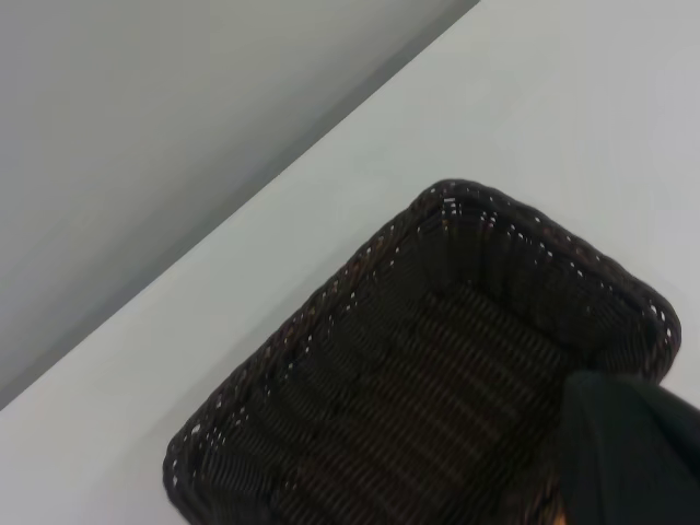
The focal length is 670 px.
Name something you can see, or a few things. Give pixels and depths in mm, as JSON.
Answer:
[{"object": "black basket", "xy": [439, 382], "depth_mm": 522}]

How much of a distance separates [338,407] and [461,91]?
36.6 centimetres

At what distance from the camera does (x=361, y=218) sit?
0.64m

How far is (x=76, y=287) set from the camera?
2.267ft

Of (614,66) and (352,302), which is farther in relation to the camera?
(614,66)

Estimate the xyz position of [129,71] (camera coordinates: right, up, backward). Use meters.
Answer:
(-0.192, 0.168, -0.571)

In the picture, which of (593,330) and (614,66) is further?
(614,66)

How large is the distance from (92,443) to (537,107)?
0.51m

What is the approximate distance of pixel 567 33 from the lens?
2.357 feet

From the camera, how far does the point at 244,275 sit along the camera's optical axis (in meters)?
0.62

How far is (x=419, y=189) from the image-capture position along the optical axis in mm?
643

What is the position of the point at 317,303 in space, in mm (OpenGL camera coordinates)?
(-29, -24, -487)

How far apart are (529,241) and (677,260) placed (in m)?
0.17

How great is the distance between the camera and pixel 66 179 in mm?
599

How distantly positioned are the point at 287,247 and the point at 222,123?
0.16 m

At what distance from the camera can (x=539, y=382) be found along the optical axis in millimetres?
514

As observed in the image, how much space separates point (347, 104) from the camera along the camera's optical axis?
793mm
